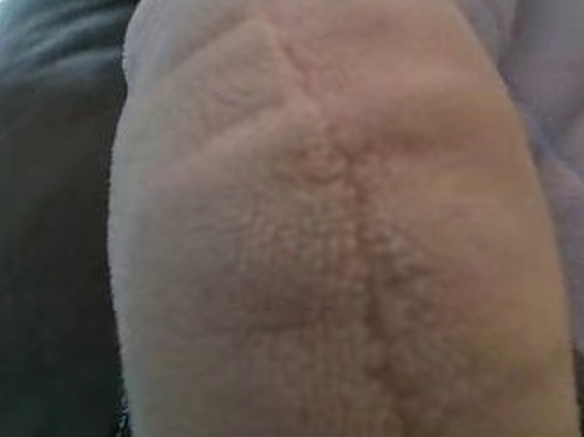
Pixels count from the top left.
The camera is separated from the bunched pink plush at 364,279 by fifty-six millimetres.
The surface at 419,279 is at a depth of fifty-six millimetres.
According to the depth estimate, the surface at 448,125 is sixty millimetres from the camera.
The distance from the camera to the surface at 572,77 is one hundred six millimetres.
